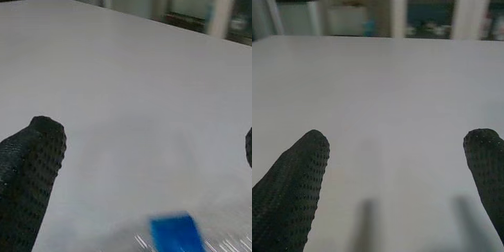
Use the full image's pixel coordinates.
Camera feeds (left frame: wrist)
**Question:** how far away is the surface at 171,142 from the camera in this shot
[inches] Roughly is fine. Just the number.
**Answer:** 11

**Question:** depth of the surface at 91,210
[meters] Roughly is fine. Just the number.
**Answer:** 0.20

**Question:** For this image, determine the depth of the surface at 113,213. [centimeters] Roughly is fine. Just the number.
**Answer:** 20

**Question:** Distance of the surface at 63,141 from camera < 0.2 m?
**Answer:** Yep.

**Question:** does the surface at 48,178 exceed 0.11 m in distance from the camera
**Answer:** Nope.

